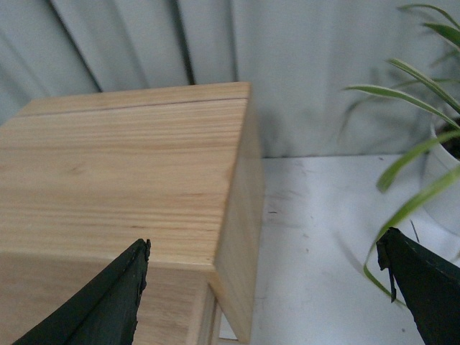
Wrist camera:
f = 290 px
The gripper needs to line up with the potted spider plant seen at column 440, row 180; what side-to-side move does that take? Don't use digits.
twenty-three centimetres right

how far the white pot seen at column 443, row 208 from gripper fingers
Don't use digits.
forty-two centimetres

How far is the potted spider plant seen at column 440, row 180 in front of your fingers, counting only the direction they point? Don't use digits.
twenty centimetres

